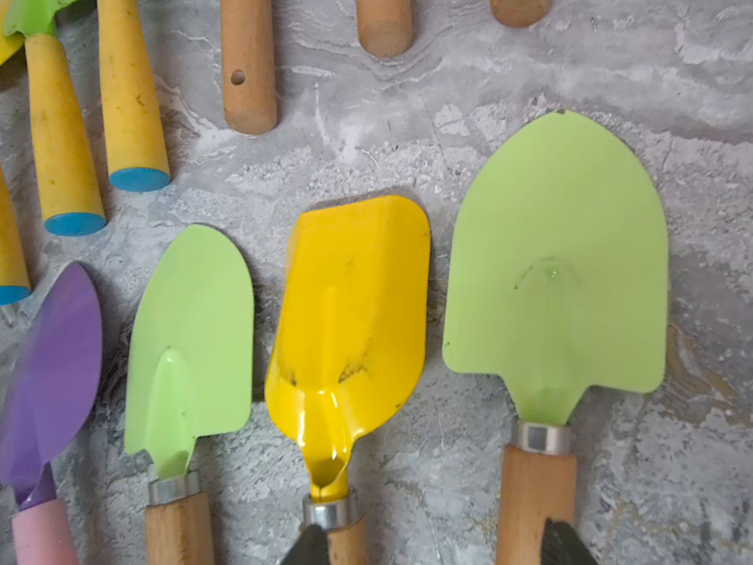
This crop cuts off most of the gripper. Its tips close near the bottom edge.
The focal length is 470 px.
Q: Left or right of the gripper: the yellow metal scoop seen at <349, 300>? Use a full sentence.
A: To center on the yellow metal scoop seen at <349, 300>, the arm must translate left.
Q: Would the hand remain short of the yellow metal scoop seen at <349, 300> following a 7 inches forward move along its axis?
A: no
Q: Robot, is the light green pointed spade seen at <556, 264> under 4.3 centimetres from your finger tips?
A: no
